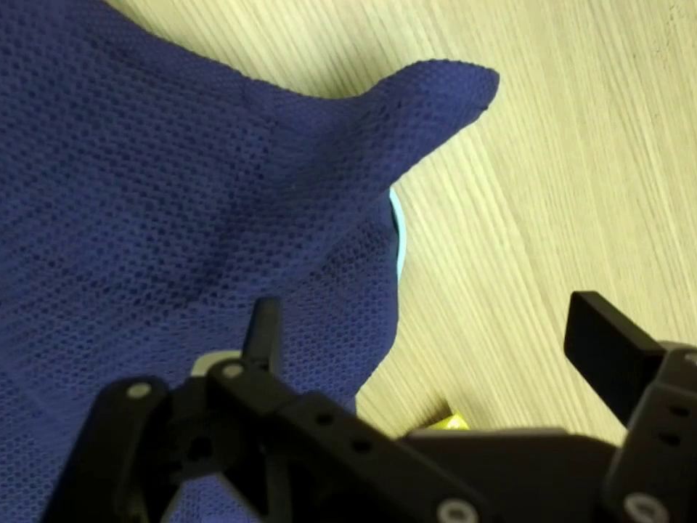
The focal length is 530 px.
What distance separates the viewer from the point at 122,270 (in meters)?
0.244

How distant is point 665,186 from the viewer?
0.360m

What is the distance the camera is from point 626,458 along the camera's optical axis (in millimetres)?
80

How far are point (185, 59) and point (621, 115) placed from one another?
0.258 metres

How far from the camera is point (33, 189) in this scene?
231 millimetres

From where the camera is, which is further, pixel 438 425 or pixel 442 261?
pixel 438 425

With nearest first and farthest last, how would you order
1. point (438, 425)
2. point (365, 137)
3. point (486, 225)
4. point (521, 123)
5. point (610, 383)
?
point (610, 383)
point (365, 137)
point (521, 123)
point (486, 225)
point (438, 425)

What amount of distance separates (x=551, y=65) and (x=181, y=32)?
0.202 meters

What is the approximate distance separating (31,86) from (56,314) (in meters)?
0.106

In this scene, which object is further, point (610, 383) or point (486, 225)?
point (486, 225)

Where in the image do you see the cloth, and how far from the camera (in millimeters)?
(146,219), 238 millimeters

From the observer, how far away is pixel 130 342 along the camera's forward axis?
25.8 centimetres

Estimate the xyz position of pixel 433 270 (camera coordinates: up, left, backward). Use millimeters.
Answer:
(-6, -53, -337)

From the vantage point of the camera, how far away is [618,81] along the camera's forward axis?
1.050 feet

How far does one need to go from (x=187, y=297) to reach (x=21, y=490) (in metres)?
0.174

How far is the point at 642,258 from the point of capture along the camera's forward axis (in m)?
0.380

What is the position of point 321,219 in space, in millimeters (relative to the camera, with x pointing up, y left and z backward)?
(18, 12, -231)

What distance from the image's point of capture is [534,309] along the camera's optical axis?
1.219ft
